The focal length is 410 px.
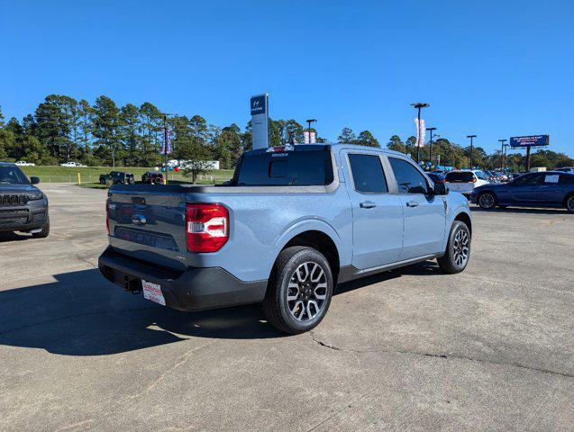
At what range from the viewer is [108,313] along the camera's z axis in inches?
169

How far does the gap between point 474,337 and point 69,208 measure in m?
18.2

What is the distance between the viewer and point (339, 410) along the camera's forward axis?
8.30 ft

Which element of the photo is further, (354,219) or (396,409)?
(354,219)

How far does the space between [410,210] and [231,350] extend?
2745mm

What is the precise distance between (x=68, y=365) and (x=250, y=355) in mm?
1401

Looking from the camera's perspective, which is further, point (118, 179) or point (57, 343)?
point (118, 179)

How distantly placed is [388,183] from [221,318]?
243 centimetres

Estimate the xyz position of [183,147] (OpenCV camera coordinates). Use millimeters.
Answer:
(-11661, -7757, 45969)

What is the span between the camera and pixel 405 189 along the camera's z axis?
16.5 feet

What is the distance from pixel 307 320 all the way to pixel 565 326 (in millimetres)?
2507

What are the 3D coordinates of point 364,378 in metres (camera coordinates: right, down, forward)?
(0.55, 1.16, 2.92)

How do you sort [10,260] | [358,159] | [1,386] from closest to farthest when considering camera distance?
[1,386], [358,159], [10,260]

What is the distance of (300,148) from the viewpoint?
177 inches

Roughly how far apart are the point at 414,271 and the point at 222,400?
167 inches

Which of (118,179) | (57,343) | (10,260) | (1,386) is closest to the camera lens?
(1,386)

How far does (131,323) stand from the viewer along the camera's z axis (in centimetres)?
401

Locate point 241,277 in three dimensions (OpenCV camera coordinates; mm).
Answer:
(-351, 481, 3186)

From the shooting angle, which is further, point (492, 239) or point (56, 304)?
point (492, 239)

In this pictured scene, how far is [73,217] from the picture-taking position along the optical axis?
46.5 feet

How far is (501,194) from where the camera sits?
1647 cm

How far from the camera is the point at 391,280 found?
5.63m

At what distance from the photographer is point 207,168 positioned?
4706 centimetres
